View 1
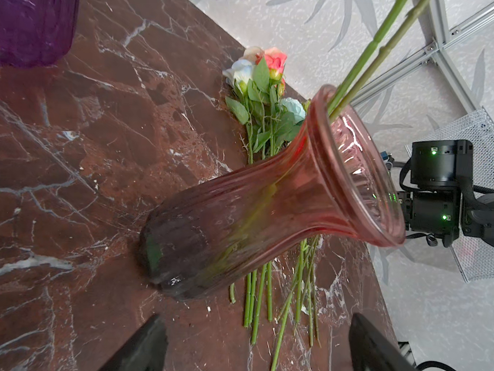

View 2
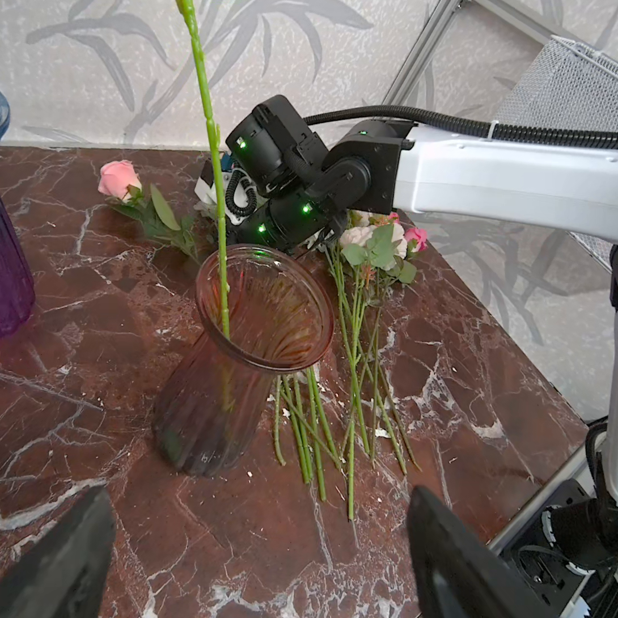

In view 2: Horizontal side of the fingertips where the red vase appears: left
